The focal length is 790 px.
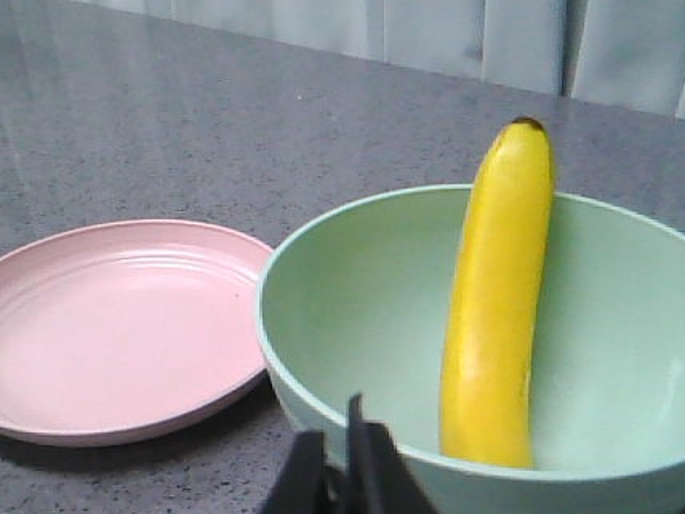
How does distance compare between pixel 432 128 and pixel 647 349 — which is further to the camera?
pixel 432 128

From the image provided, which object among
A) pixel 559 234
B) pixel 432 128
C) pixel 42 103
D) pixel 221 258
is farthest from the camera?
pixel 42 103

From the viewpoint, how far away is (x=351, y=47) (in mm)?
898

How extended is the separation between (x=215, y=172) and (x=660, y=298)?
38.5cm

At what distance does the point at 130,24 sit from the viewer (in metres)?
1.020

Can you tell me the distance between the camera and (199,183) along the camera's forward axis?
0.625 m

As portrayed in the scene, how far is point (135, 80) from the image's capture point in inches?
32.75

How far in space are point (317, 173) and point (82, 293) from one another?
0.754 feet

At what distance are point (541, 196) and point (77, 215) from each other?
35.8cm

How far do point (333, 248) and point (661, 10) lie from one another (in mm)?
489

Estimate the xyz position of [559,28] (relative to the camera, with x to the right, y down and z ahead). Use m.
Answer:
(0.205, -0.216, 0.758)

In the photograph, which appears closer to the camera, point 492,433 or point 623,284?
point 492,433

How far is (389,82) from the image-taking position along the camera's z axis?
2.709ft

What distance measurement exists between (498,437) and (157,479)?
0.508 ft

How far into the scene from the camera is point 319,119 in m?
0.740

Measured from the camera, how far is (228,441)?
37.9 centimetres

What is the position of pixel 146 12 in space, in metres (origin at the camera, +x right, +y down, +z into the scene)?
(-0.260, -0.324, 1.052)

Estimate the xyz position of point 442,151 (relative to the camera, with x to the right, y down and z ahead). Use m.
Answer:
(0.085, -0.090, 0.675)

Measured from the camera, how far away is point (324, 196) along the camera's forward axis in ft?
1.988

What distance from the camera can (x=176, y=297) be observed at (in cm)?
47.7

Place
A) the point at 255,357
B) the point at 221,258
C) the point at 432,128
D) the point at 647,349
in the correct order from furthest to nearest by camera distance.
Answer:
the point at 432,128 → the point at 221,258 → the point at 255,357 → the point at 647,349

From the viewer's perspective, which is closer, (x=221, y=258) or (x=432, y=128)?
(x=221, y=258)

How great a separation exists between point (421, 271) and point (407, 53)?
1.669 feet
